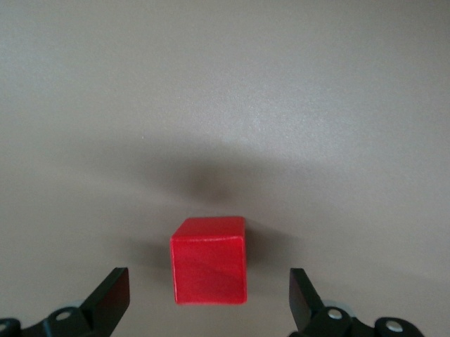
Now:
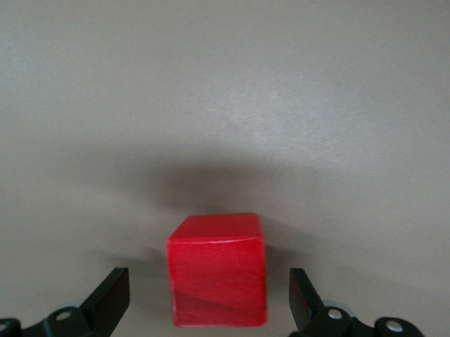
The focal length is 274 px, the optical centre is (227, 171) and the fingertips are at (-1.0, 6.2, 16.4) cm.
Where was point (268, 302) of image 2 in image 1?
[248, 285]
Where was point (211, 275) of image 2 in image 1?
[204, 265]
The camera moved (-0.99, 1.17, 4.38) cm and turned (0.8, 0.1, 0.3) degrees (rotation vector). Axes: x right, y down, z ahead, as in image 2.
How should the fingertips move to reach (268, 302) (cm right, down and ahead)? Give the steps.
Same point in image 1: (248, 285)
Lens distortion: small
Corrected for the turn = (248, 285) rotated by (-0.8, -0.1, -0.3) degrees = (248, 289)
Parallax in x = 248 - 268 = -20 px
Pixels from centre = 248 - 227 = 21 px
Depth = (focal length * move right - pixels from centre * move ahead) / parallax = (274 * (-0.99) - 21 * 4.38) / (-20) = (-271.26 - 91.98) / (-20) = -363.24 / (-20) = 18.2 cm
Right of the camera = (x - centre x) * depth / focal length = (268 - 227) * 18.2 / 274 = 2.7 cm
Down from the camera = (y - centre y) * depth / focal length = (302 - 171) * 18.2 / 274 = 8.7 cm
From the fingertips = (right, down, depth) - fingertips = (2.7, 8.7, 18.2) - (-1.0, 6.2, 16.4) = (3.7, 2.5, 1.8) cm
Is that point where the fingertips would close? no
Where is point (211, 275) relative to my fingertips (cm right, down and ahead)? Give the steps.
Same point in image 1: (204, 265)
Lens distortion: small
Corrected for the turn = (204, 265) rotated by (-0.8, -0.1, -0.3) degrees = (204, 269)
Parallax in x = 204 - 211 = -7 px, too small to triangulate
Estimated depth ~ 12.5 cm
Right of the camera = (x - centre x) * depth / focal length = (211 - 227) * 12.5 / 274 = -0.7 cm
Down from the camera = (y - centre y) * depth / focal length = (275 - 171) * 12.5 / 274 = 4.7 cm
From the fingertips = (right, down, depth) - fingertips = (-0.7, 4.7, 12.5) - (-1.0, 6.2, 16.4) = (0.3, -1.5, -3.9) cm
Is that point where the fingertips would close? maybe
